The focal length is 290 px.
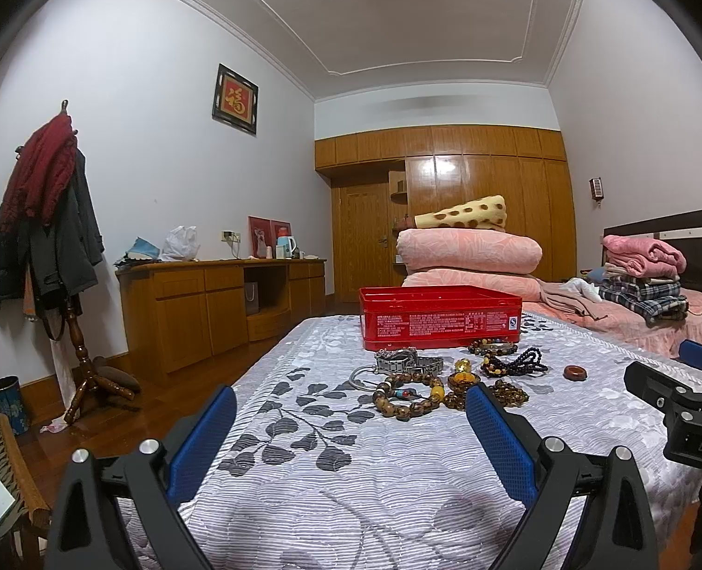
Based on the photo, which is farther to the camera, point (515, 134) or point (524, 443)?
point (515, 134)

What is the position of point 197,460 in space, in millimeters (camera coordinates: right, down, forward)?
(-47, 52, 65)

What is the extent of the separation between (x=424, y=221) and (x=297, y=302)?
1698 mm

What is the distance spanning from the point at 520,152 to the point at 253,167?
10.813 feet

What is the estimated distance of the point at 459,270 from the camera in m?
1.152

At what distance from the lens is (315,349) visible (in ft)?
1.274

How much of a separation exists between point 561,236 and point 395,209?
2.352 m

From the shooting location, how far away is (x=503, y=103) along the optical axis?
300.1 cm

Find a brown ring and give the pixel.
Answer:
[575, 372]

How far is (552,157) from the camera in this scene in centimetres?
284.0

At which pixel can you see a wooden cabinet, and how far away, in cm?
(211, 303), 164.9 cm

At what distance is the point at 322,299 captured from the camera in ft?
10.440

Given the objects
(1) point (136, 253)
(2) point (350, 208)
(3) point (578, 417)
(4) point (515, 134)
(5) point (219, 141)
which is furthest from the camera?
(2) point (350, 208)

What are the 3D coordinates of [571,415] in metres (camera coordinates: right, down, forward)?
(0.178, 0.101, 0.159)

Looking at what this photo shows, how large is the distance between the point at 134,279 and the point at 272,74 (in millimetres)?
2990

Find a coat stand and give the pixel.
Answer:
(75, 335)

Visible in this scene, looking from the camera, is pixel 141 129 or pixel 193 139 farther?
pixel 193 139

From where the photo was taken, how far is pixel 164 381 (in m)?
1.298

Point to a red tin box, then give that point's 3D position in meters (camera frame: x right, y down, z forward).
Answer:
(439, 318), at (0.121, 0.045, 0.375)

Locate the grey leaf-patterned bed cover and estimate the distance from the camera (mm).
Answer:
(304, 451), 156 mm

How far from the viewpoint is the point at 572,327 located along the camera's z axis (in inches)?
16.60

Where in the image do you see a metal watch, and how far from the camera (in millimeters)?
(409, 361), 289 millimeters

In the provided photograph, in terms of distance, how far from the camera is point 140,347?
135.1cm
